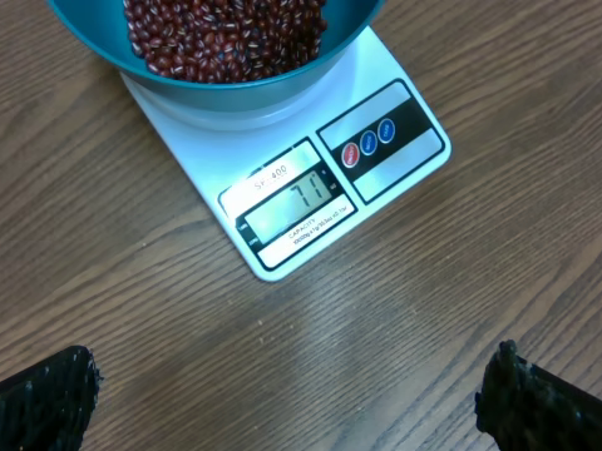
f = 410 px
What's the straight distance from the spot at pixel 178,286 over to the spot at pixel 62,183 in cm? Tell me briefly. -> Straight line: 10.0 centimetres.
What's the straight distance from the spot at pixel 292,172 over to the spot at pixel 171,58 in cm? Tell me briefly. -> Straight line: 9.3 centimetres.
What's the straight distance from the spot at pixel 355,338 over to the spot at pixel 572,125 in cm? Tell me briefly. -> Straight line: 21.8 centimetres.
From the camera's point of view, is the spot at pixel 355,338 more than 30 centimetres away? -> nope
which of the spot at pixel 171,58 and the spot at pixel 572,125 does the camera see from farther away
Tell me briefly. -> The spot at pixel 572,125 is more distant.
